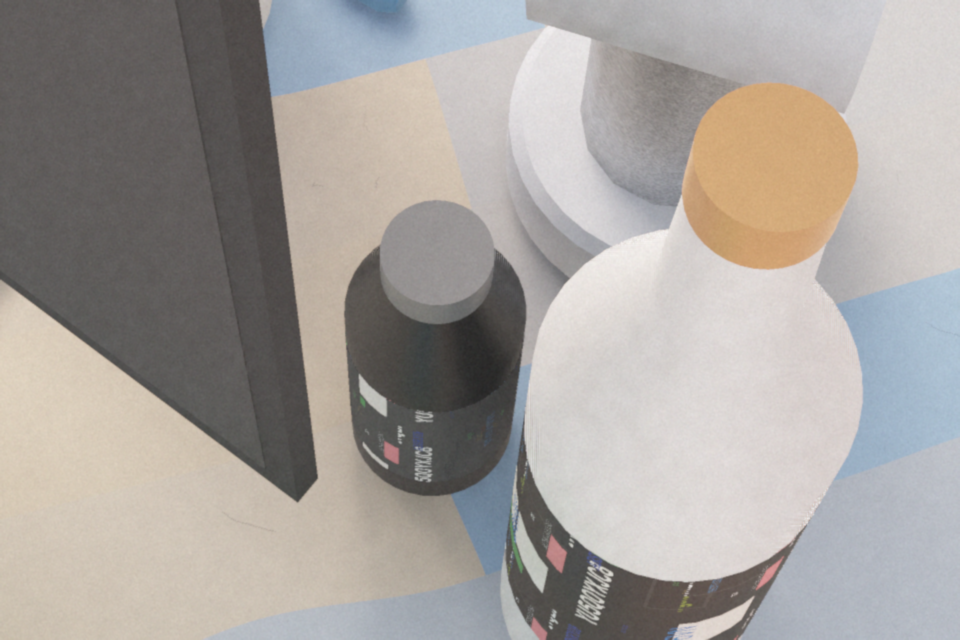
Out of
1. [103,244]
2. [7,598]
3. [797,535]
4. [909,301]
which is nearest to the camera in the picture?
[103,244]

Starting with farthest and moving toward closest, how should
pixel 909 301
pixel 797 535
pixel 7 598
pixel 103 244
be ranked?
pixel 909 301
pixel 7 598
pixel 797 535
pixel 103 244

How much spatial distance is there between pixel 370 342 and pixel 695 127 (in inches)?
4.63

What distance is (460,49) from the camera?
0.744m

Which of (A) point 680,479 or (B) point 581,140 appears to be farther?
(B) point 581,140

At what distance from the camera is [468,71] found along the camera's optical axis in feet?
2.429

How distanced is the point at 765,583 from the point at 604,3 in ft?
0.509

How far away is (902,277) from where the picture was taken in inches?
28.22

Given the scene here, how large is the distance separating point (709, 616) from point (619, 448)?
9.9cm

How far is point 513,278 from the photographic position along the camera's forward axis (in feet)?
1.993

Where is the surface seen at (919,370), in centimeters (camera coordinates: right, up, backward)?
(14.1, -1.6, -70.5)

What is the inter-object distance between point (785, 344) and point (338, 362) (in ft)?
0.890

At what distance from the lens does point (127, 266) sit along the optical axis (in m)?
0.462

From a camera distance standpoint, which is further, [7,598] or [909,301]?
[909,301]

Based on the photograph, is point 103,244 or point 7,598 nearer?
point 103,244

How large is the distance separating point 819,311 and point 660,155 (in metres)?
0.194

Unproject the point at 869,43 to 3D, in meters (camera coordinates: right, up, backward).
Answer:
(0.098, 0.070, -0.554)

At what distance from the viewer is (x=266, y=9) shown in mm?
740

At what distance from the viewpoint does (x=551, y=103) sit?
698 mm

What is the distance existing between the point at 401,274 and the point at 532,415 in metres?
0.077

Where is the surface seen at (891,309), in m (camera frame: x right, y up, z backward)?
(0.134, 0.003, -0.712)

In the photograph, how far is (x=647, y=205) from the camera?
0.685m

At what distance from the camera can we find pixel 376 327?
0.592m
